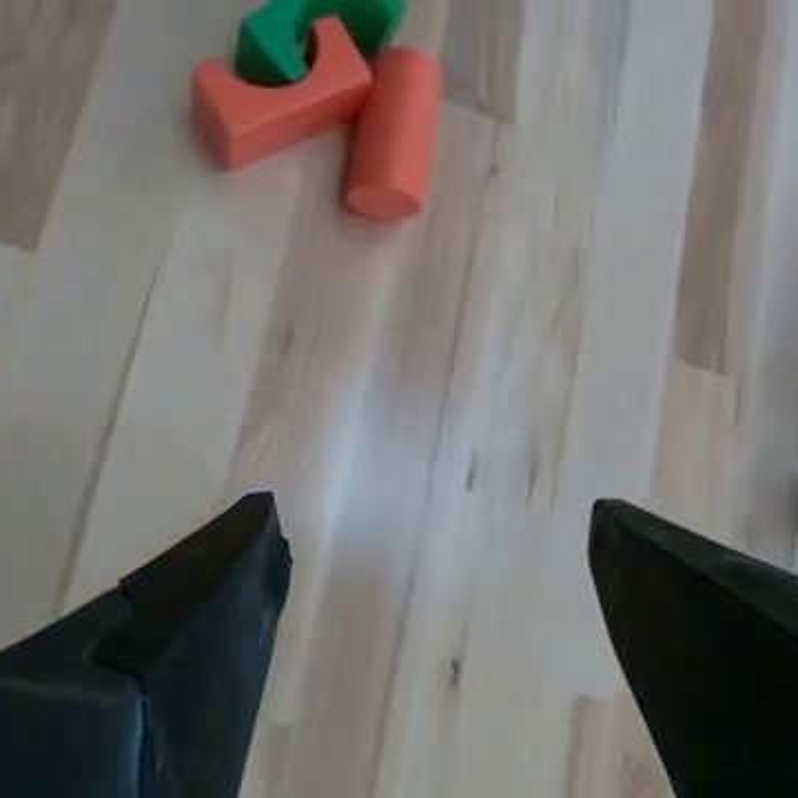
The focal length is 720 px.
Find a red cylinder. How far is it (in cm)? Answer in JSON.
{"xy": [393, 134], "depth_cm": 27.2}
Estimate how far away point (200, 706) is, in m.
0.070
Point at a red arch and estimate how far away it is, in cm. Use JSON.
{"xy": [282, 105], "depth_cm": 26.1}
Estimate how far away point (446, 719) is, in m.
0.274
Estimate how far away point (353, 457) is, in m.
0.280
